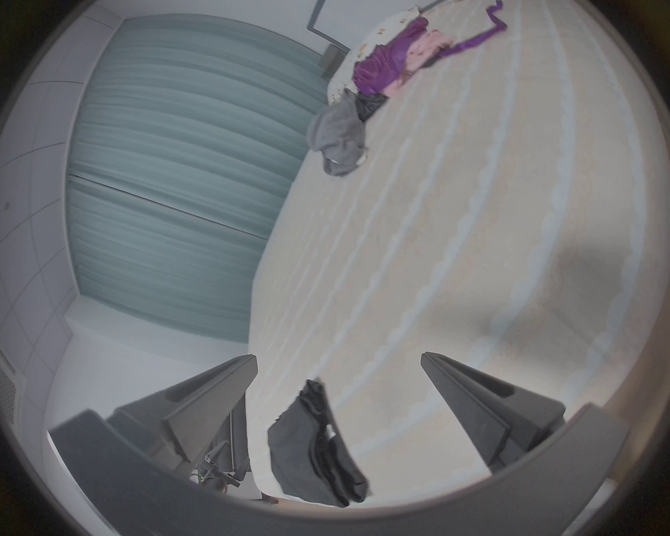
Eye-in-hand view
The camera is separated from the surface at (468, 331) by 0.128 m.
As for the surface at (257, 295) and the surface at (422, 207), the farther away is the surface at (257, 295).
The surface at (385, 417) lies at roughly 0.163 m from the camera.
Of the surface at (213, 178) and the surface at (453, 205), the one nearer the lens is the surface at (453, 205).
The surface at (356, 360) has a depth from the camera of 0.231 m.
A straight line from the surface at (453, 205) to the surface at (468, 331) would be 0.129 m long.
